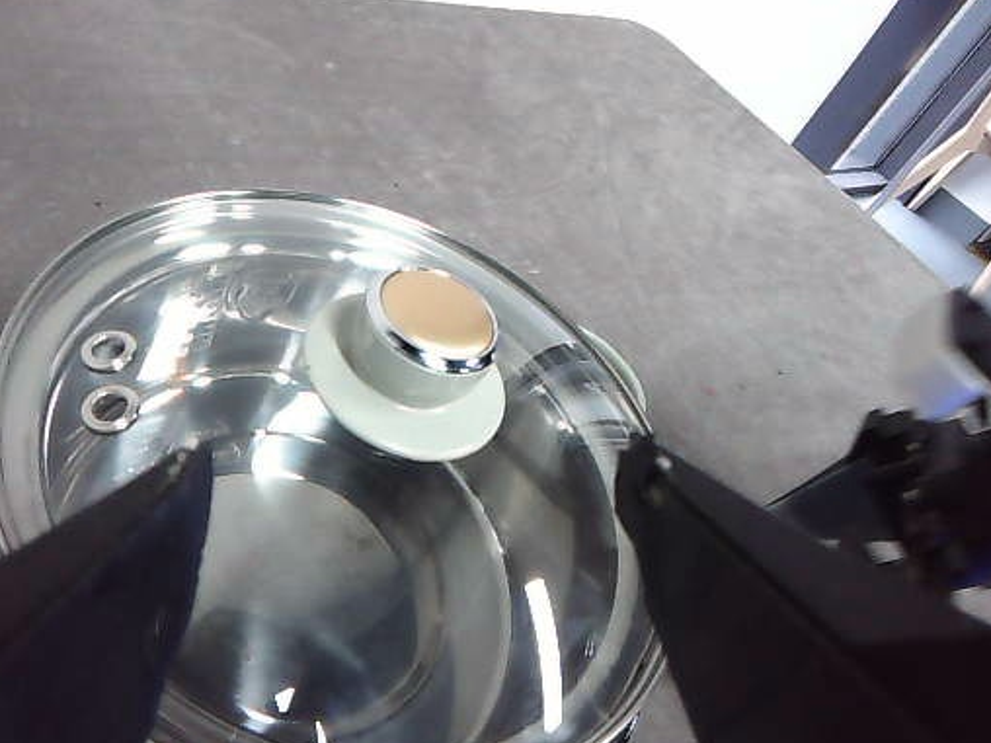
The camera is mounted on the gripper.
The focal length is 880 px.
Operator: Could you work out how far sideways the hand needs to shift to line up with the lid?
Robot: Estimate: 0.050 m to the left.
Operator: How far past the fingertips, in the pointing direction, is the lid?
Robot: 0.238 m.
Operator: Looking at this frame, how far are the fingertips from the knob?
Robot: Approximately 0.124 m.
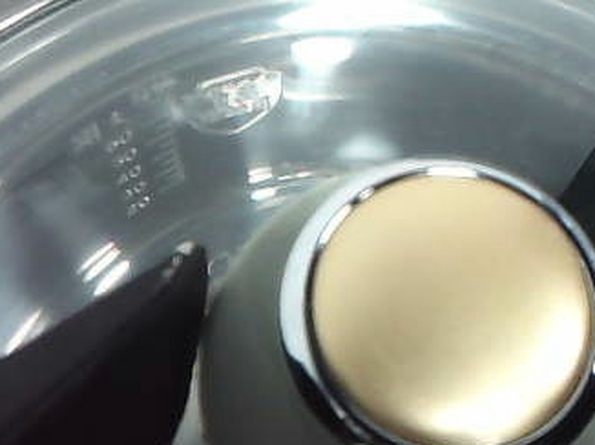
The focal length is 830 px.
Operator: Could you work out how far sideways the hand needs to shift to line up with the knob at pixel (448, 320)?
Robot: Estimate: 0.004 m to the right.
